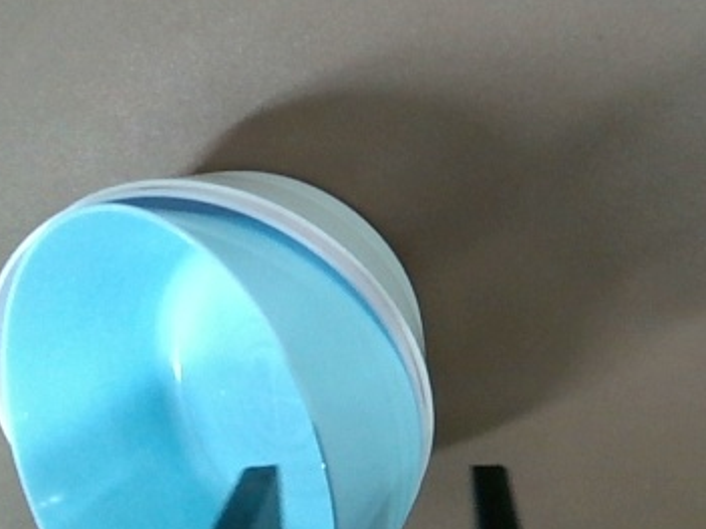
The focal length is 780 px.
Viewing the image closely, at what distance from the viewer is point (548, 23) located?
193 millimetres

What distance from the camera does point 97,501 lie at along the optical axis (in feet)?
0.697

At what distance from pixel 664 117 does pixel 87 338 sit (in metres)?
0.160

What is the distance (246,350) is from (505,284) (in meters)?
0.075

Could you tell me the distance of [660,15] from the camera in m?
0.185

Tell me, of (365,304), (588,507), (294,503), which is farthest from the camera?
(588,507)

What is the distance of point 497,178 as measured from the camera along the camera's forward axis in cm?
21.2

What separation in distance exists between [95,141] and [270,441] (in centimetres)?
10.4

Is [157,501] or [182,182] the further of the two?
[157,501]

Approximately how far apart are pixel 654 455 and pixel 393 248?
0.101 m

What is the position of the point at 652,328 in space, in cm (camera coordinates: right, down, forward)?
(8.5, 1.8, 21.6)

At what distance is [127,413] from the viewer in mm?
223

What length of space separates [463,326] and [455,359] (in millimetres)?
11

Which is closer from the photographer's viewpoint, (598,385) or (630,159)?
(630,159)

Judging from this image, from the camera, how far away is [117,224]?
183 millimetres

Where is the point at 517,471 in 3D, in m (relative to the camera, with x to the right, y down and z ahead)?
(0.052, 0.065, 0.244)

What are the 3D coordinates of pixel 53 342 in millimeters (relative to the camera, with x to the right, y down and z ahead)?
(-74, 19, 202)

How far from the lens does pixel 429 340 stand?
23.5cm

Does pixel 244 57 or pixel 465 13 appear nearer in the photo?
pixel 465 13

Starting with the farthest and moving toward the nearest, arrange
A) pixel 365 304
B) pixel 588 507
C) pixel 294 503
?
pixel 588 507
pixel 294 503
pixel 365 304

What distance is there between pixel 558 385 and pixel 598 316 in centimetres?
2.5

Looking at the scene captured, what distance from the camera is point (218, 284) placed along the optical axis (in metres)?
0.217

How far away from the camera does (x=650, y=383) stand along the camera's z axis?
0.222m
